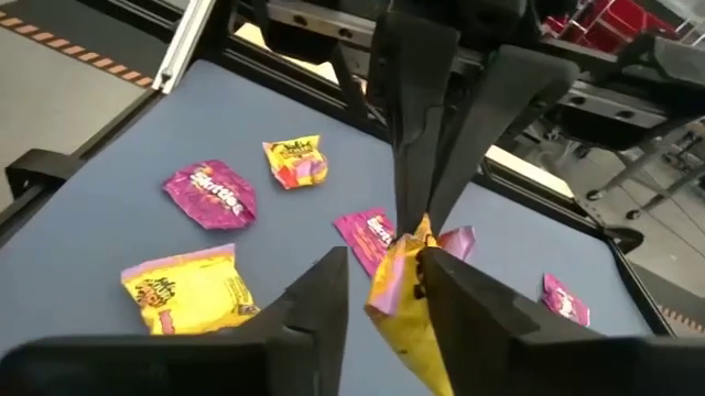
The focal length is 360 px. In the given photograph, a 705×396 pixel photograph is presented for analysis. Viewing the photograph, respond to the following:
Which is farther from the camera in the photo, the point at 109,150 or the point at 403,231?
the point at 109,150

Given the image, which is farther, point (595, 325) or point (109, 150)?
point (595, 325)

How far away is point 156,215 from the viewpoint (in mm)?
286

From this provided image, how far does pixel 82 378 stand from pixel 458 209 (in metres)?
0.496

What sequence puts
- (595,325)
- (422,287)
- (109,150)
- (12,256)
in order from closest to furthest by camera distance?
(422,287)
(12,256)
(109,150)
(595,325)

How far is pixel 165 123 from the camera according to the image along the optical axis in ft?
1.180

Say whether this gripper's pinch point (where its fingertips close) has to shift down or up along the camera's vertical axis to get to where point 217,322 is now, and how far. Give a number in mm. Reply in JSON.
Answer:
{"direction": "down", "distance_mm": 65}

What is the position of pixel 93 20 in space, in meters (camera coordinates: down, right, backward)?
(-0.918, -1.348, -1.805)

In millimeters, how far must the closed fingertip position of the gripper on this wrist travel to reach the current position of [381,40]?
79

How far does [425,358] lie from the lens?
105mm

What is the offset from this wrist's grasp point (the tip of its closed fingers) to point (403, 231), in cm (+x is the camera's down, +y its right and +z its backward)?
(-0.7, 0.6, -1.7)

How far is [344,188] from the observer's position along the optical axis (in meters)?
0.419

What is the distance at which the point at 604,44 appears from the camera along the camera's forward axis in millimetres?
3908

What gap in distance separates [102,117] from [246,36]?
121.0cm

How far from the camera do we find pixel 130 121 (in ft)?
1.125

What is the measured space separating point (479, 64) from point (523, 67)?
0.071ft

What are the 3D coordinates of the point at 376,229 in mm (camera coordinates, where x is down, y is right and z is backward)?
(33, 22, -392)

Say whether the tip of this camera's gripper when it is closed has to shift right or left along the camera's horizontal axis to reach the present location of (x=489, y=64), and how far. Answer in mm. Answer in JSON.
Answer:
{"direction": "right", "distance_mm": 38}

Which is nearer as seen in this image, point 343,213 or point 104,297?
point 104,297

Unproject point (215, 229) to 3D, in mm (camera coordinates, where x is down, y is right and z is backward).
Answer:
(26, -119, -301)

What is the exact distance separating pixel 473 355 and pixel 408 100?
0.297ft

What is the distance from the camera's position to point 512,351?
0.190 ft

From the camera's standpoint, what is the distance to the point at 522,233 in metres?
0.536

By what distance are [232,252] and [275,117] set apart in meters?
0.230

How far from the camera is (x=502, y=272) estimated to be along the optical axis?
1.465ft

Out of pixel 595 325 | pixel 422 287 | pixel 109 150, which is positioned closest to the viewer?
pixel 422 287

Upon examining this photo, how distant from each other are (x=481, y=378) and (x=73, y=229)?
0.287 m
